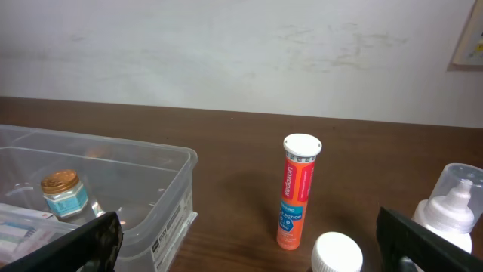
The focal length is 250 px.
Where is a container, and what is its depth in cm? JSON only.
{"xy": [303, 146], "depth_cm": 22.0}
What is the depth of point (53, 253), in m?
0.06
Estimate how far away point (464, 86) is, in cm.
51.1
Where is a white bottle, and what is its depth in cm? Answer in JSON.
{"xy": [447, 214], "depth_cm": 18.1}
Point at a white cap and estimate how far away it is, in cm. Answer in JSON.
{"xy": [336, 252], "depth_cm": 15.1}
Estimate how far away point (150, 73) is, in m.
0.62
